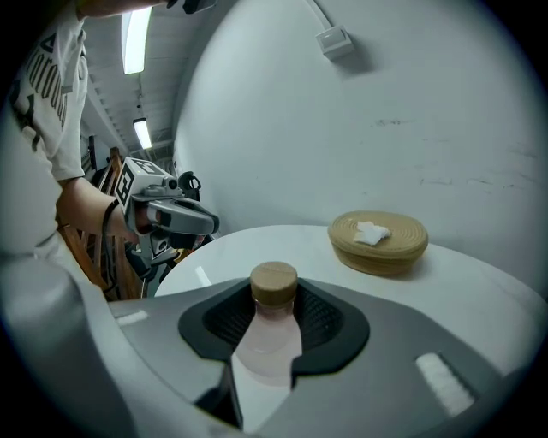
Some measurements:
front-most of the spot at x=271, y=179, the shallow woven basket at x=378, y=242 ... The shallow woven basket at x=378, y=242.
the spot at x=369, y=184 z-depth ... 13.0 in.
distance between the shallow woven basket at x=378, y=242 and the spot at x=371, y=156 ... 9.8 in.
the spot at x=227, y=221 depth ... 51.6 in.
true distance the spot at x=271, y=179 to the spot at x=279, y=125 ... 9.7 in.
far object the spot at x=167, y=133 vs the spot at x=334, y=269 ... The spot at x=167, y=133.
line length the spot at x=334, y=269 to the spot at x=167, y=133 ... 165.4 in.
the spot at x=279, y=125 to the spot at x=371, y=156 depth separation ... 6.5 in.
